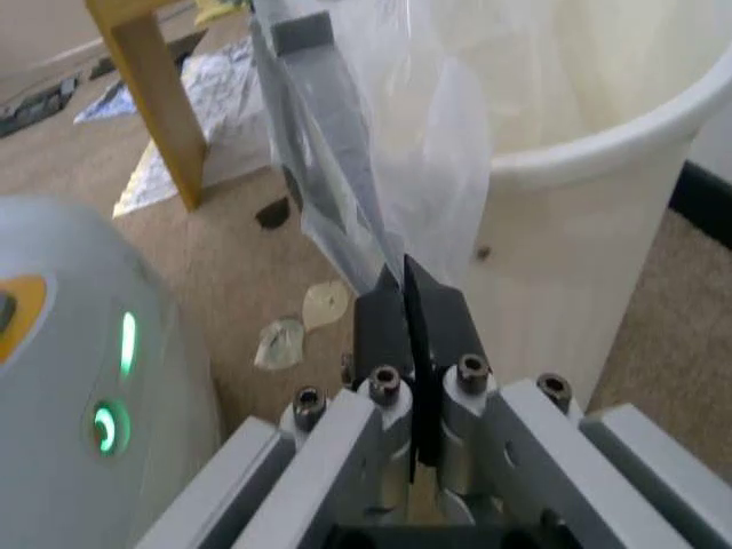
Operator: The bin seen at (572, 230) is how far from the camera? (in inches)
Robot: Around 6.6 inches.
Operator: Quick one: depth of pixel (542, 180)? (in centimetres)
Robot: Around 14.9 centimetres.
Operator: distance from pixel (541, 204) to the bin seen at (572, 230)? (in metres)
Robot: Around 0.023 metres.
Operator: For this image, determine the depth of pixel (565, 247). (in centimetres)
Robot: Around 17.3 centimetres.
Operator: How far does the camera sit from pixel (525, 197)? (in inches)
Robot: Around 6.1 inches.
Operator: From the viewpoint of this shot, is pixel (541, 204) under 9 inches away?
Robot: Yes.
